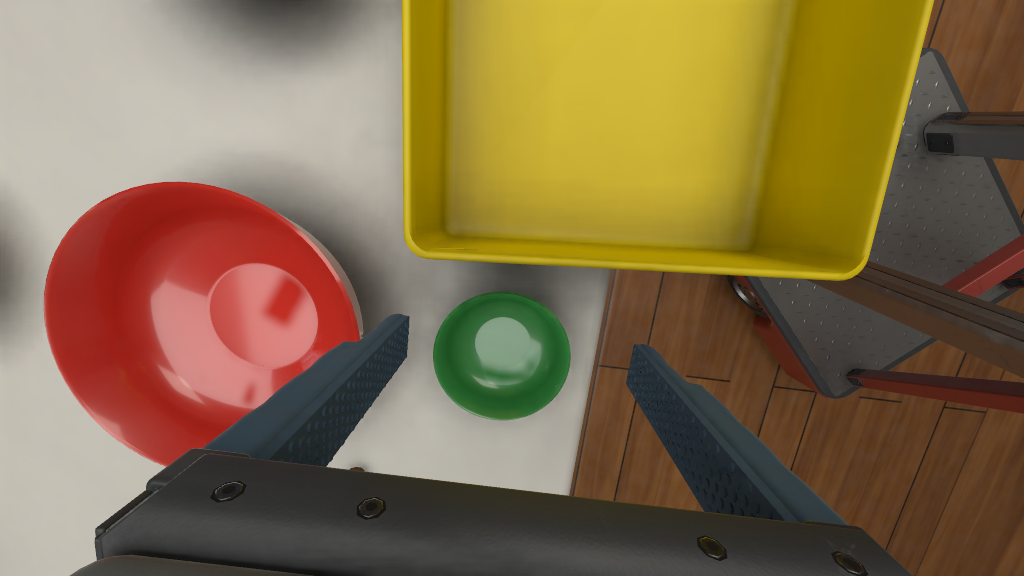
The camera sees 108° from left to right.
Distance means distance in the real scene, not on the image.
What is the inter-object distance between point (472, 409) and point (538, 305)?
0.085 metres

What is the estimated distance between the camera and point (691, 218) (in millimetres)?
258

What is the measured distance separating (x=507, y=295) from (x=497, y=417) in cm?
8.5

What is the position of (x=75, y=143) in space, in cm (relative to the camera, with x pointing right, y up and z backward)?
(-29.1, 9.6, -25.1)

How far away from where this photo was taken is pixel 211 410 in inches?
10.47

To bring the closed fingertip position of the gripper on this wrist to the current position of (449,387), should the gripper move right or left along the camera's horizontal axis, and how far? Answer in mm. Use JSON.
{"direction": "left", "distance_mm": 46}

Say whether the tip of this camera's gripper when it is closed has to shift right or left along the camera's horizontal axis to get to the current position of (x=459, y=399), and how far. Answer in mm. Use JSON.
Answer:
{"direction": "left", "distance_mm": 40}

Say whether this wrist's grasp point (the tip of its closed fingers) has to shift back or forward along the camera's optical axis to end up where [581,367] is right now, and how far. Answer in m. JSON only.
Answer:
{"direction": "forward", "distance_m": 0.080}

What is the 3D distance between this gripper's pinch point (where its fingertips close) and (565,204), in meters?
0.109

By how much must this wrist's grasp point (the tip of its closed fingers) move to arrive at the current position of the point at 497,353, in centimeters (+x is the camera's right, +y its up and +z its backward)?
(-1.5, -1.4, -7.0)

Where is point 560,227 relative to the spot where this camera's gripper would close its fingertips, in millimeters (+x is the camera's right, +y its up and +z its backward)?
(29, 76, -54)

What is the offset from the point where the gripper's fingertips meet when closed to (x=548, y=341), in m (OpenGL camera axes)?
(0.022, -0.004, -0.062)

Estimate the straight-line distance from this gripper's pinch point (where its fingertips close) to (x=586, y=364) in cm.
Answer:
9.9

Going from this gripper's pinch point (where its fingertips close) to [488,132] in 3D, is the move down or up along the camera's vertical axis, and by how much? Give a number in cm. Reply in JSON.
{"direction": "up", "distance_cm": 13.6}

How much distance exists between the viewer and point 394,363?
0.602ft

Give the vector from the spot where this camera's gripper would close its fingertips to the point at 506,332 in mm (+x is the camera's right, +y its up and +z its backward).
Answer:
(-8, 2, -67)

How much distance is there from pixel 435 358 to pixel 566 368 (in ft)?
0.282

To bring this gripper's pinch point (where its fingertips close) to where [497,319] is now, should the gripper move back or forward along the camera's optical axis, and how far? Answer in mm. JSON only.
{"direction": "forward", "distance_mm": 65}

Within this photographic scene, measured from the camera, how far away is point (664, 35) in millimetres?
235

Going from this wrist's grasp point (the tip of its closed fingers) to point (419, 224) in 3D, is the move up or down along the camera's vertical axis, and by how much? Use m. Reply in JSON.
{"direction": "up", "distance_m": 0.066}
